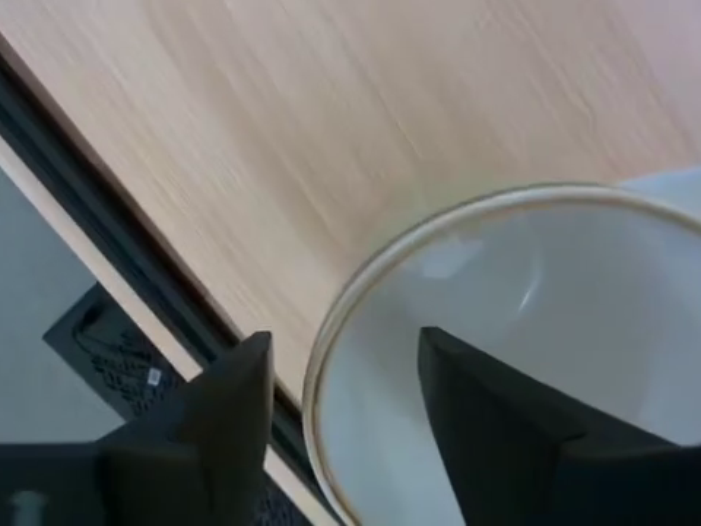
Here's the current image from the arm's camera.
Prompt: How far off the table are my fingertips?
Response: 0.112m

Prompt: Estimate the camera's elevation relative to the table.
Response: 0.211m

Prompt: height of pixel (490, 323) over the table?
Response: 0.000m

